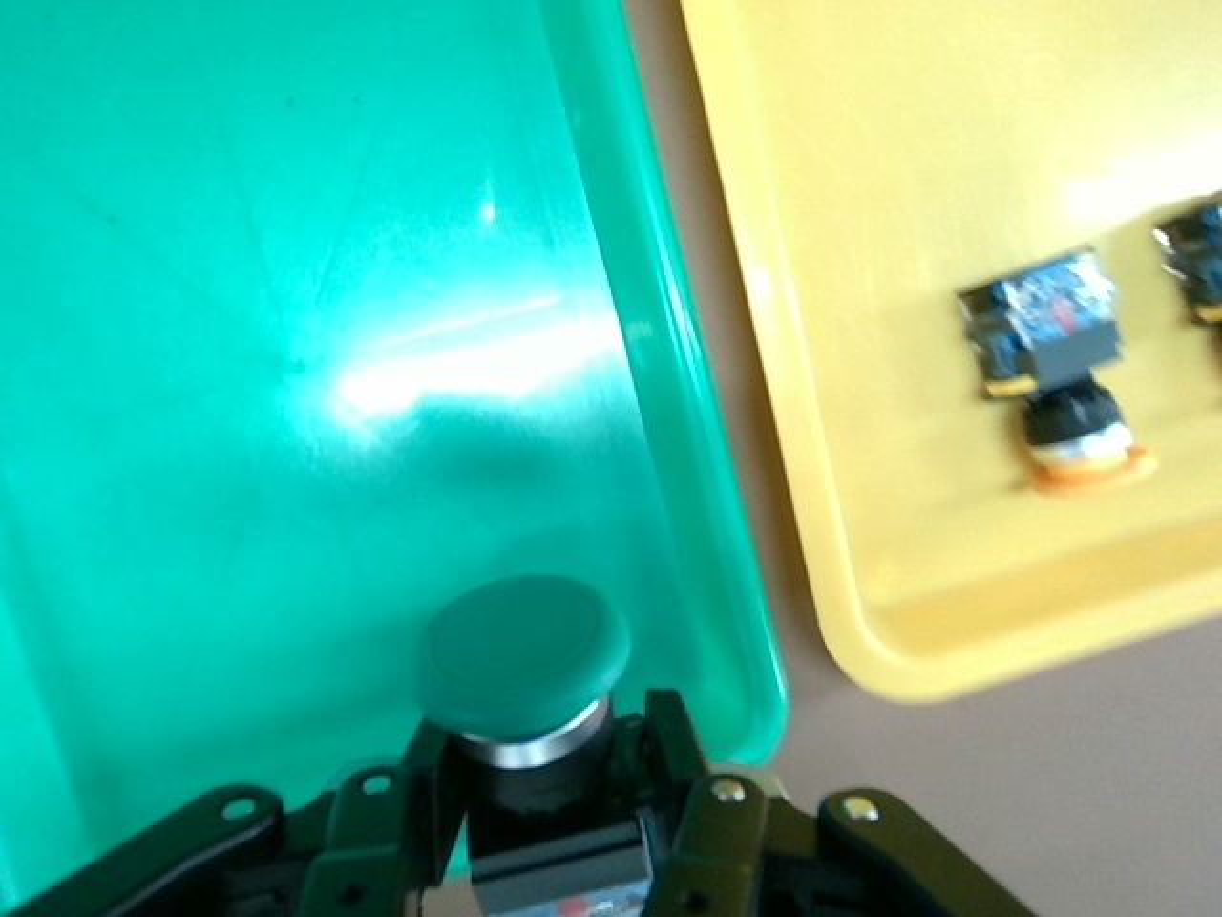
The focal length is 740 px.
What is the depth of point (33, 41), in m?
0.221
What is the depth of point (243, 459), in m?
0.238
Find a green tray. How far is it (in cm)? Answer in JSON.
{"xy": [354, 358], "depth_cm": 24.0}
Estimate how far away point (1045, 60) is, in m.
0.261
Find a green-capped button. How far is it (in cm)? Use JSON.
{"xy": [524, 650], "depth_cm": 13.6}
